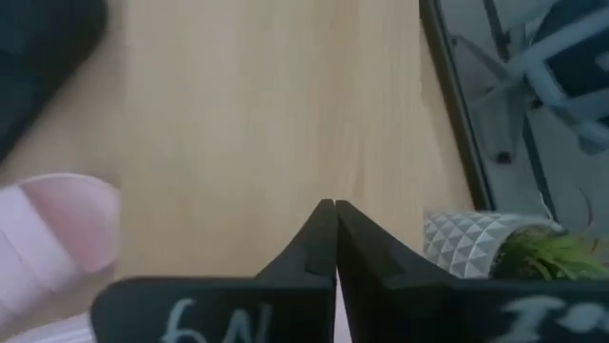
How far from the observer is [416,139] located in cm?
22.6

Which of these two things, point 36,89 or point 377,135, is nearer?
point 377,135

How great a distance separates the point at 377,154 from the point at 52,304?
269 millimetres

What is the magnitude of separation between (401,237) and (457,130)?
0.272 m

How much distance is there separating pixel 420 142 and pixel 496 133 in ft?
5.469

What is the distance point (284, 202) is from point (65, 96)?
0.248 meters

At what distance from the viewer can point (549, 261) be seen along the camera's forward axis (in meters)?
0.259

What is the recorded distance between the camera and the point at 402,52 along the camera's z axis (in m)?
0.228

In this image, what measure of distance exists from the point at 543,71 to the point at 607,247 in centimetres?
107.6

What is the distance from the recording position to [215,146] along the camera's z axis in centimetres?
18.3

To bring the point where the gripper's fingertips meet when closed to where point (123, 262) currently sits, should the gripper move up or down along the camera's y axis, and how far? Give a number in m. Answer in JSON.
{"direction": "down", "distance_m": 0.030}

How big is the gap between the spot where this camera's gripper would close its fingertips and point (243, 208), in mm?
89

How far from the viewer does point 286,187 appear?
194 millimetres

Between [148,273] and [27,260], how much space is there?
0.133 meters

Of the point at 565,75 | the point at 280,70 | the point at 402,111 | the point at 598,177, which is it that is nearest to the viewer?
the point at 280,70

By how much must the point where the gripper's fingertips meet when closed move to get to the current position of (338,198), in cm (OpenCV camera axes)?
(1.2, 0.0, 9.5)

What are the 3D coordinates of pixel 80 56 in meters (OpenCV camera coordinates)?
(-0.201, -0.102, 0.275)

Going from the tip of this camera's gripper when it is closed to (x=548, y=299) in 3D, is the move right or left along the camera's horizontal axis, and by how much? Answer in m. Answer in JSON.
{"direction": "right", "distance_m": 0.017}

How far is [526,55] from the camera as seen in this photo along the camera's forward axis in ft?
3.454

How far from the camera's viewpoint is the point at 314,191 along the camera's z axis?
199mm

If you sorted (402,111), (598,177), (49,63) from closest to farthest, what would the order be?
(402,111), (49,63), (598,177)

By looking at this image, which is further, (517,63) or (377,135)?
(517,63)

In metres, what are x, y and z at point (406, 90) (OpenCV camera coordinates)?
(0.076, -0.058, 0.227)

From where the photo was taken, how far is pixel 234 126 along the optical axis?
187 mm

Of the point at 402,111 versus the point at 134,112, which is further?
the point at 402,111

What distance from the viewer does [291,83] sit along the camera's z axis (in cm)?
20.0

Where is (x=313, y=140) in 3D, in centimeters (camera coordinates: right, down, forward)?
(0.7, -1.9, 20.2)
